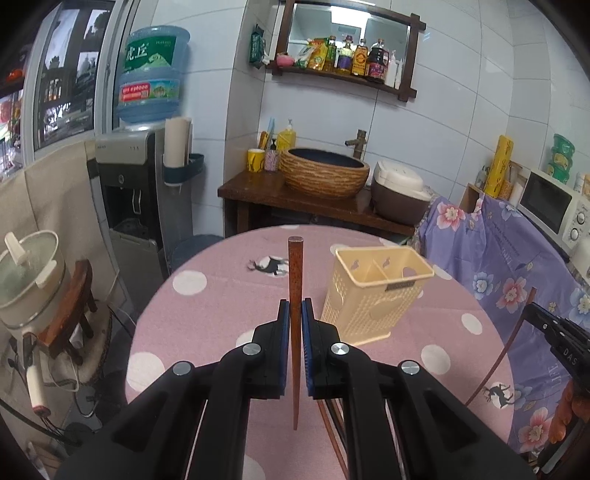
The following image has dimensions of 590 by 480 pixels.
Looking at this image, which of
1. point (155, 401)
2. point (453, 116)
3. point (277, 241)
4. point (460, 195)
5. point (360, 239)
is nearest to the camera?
point (155, 401)

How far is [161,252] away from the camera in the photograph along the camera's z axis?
2.618 ft

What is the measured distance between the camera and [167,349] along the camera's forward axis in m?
0.283

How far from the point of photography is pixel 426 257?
2.556ft

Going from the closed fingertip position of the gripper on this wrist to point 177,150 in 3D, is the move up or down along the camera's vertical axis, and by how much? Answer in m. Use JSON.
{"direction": "up", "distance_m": 0.353}

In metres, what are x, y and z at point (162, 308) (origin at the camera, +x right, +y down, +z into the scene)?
(-0.238, 0.108, 0.345)

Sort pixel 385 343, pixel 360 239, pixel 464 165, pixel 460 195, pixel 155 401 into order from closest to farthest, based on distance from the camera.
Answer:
pixel 155 401 → pixel 385 343 → pixel 360 239 → pixel 464 165 → pixel 460 195

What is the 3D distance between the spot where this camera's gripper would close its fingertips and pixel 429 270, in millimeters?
253

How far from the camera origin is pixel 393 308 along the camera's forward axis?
30.4cm

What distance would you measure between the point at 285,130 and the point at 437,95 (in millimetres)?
877

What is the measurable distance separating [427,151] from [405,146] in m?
0.141

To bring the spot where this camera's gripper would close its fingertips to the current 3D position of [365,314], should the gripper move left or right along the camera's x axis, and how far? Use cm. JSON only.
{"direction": "right", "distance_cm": 9.6}

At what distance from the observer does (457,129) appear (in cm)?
90.3

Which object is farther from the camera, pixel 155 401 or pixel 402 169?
pixel 402 169

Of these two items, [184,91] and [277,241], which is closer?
[277,241]

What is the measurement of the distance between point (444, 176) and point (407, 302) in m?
1.155

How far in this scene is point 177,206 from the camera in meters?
0.845

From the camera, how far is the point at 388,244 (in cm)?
64.7

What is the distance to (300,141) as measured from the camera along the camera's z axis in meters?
1.124

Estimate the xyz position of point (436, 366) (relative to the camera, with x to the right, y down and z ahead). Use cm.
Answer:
(25.5, 21.5, 31.2)

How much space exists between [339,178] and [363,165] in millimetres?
233

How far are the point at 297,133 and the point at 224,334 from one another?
1.081 m

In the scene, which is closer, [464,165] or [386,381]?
[386,381]

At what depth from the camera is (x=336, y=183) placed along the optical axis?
805mm

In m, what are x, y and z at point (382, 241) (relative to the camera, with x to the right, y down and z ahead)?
(0.266, -0.019, 0.657)

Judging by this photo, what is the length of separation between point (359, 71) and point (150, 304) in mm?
1190

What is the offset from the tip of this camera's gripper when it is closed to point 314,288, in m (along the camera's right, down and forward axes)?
(0.039, 0.048, 0.323)
